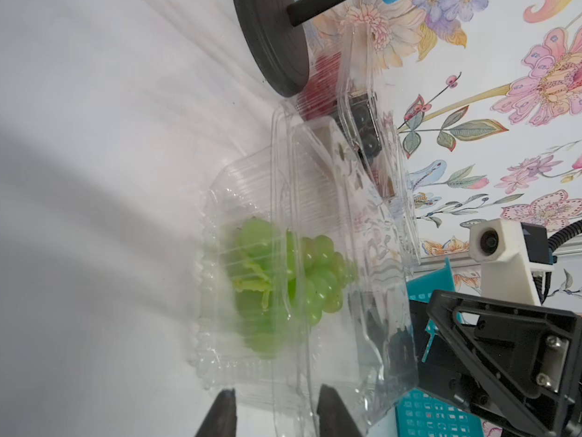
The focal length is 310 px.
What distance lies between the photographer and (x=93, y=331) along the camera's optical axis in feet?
0.330

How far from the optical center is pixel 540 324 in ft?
0.566

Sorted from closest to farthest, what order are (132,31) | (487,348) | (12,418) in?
(12,418) → (132,31) → (487,348)

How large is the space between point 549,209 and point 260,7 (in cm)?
71.7

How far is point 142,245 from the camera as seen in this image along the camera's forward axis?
0.124 metres

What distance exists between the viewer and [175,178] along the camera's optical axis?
147 mm

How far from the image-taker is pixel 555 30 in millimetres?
383

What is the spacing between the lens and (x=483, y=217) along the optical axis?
0.705 metres

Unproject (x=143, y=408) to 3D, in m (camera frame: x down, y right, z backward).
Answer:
(0.066, -0.054, -0.111)

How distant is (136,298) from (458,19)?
0.437 meters

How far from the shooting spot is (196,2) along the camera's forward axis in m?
0.192

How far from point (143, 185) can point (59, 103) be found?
39 millimetres

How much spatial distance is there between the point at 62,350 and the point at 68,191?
48 mm

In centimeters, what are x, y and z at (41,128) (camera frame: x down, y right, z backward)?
(-2.7, -8.0, -9.8)

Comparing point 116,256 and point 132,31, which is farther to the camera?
point 132,31

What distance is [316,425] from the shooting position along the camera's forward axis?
0.317 ft

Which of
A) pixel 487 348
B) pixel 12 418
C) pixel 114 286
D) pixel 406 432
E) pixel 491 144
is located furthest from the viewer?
pixel 491 144

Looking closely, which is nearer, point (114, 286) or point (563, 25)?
point (114, 286)

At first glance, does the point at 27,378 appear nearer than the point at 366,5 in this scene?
Yes

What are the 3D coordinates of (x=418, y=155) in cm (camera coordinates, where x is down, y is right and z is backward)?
(-10.1, 22.0, -55.7)

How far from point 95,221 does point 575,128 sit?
2.129ft

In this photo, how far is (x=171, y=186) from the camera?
0.472 ft

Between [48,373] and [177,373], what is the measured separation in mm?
50
